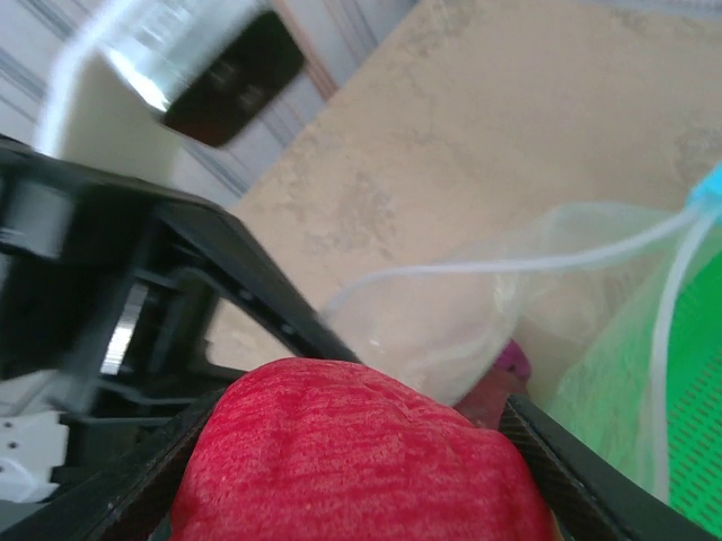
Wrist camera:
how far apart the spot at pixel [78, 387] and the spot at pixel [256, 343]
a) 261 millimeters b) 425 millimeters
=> b
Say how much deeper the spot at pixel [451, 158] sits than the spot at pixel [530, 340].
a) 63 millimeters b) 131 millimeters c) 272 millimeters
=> b
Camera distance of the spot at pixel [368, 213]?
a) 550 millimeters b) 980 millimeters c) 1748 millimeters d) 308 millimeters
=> a
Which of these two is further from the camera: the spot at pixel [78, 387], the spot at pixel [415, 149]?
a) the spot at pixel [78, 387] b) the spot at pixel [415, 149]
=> b
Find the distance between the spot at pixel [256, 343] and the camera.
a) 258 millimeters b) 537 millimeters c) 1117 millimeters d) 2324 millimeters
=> b
